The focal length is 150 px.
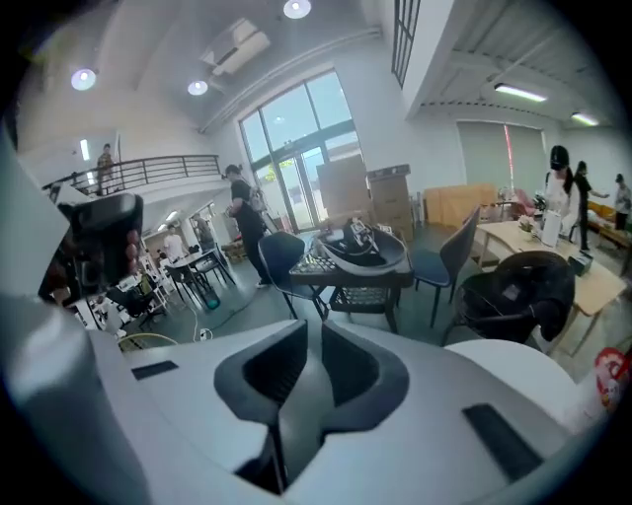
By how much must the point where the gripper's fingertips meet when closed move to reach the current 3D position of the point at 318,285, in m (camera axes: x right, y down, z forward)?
(0.013, 0.137, 0.637)

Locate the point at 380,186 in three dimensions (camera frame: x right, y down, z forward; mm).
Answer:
(994, -969, 2132)

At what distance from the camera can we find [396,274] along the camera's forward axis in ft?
1.80

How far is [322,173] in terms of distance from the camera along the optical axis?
232.5 cm

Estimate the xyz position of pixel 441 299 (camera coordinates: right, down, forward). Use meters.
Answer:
(1.069, 0.438, 1.017)

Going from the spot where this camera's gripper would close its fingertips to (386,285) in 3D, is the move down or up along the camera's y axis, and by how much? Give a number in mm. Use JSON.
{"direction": "down", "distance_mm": 104}

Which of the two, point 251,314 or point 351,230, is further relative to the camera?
point 251,314

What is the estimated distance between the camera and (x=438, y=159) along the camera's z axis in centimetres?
244.0

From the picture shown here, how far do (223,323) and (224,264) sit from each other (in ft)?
4.48

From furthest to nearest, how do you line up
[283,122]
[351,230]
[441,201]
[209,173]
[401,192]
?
[209,173] → [283,122] → [441,201] → [401,192] → [351,230]

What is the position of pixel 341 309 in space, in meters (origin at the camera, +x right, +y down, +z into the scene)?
(0.154, 0.394, 0.914)

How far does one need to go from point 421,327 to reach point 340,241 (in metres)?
0.89

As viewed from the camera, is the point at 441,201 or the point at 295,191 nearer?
the point at 441,201

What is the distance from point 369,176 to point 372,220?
70.6 cm

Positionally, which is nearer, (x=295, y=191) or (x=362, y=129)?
(x=362, y=129)

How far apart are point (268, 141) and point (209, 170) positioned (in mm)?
2208

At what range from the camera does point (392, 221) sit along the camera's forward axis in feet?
7.44

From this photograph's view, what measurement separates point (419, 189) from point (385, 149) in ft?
3.97

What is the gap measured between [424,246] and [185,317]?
150.91 inches

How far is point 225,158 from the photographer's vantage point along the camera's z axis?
163.15 inches

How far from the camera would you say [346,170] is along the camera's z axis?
2.19 m

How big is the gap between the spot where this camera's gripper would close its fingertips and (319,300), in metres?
0.92

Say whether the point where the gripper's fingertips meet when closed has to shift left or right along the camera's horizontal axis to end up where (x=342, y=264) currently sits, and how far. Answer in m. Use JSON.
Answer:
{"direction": "right", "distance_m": 0.108}

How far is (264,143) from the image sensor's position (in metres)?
3.93

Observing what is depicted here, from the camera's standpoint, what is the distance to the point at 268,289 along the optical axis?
6.466 feet

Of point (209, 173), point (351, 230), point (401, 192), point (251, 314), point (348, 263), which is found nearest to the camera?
point (348, 263)

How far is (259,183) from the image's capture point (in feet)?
14.92
